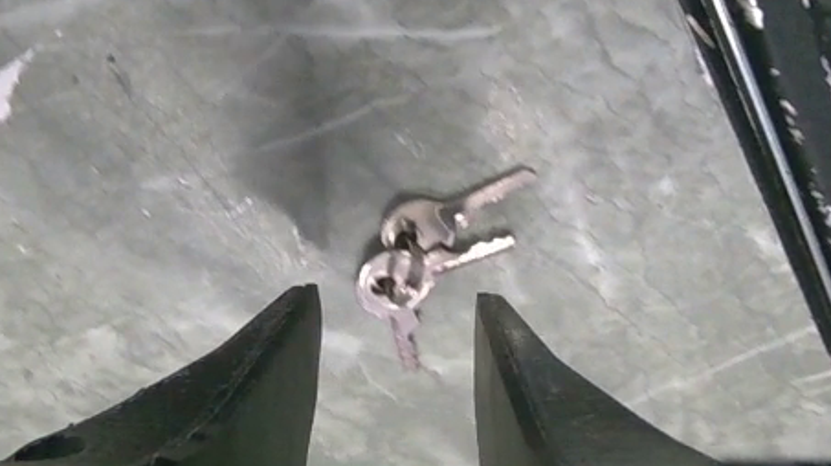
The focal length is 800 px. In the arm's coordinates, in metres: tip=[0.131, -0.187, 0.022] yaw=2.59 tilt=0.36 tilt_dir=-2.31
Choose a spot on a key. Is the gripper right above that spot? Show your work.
Key: at (424, 221)
Where the gripper would land: (395, 258)
Error right in the image ≈ 0.006 m
Error up in the image ≈ 0.008 m
Image right, in the arm's axes = (cos(yaw), sin(yaw)) = (cos(2.59), sin(2.59)) = (-0.852, 0.524)
Image up, in the arm's axes = (-sin(yaw), cos(yaw)) = (-0.524, -0.852)
Move = error right × image right + error up × image up = 0.006 × (-0.852, 0.524) + 0.008 × (-0.524, -0.852) = (-0.009, -0.004) m
Goal = tip + move = (0.131, -0.187) + (-0.009, -0.004) = (0.122, -0.191) m
Distance to move = √((-0.009)² + (-0.004)²) = 0.010 m
Lined up (within 0.02 m)? 0.010 < 0.02, so yes
